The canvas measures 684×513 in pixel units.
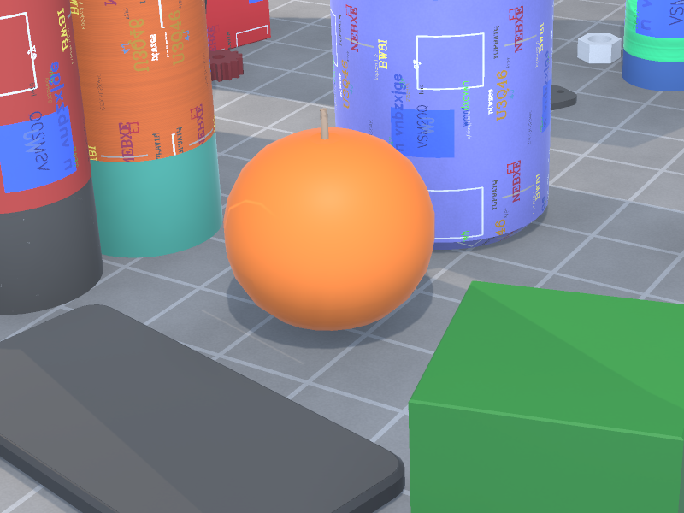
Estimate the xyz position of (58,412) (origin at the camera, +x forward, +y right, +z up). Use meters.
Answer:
(0.440, -0.087, -0.048)

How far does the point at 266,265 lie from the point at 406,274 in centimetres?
4.6

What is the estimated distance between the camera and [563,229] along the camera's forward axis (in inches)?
22.08

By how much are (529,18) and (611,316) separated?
17.9cm

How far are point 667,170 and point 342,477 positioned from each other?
10.51 inches

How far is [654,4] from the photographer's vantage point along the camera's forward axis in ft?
2.228

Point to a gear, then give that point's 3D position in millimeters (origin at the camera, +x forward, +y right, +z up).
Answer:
(226, 65), at (732, -59, 98)

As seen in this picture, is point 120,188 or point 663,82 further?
point 663,82

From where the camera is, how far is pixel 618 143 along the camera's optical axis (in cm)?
63.8

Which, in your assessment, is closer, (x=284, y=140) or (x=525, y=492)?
(x=525, y=492)

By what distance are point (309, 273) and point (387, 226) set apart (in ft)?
0.096

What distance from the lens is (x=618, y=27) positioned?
788mm

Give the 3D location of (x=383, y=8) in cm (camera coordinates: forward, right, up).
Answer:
(50.7, 1.5, 8.8)

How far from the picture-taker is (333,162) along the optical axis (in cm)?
46.4

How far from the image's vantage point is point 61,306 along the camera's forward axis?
0.520m

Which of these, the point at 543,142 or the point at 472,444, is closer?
the point at 472,444

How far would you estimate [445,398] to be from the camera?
33.5 cm

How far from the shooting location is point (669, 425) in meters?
0.321
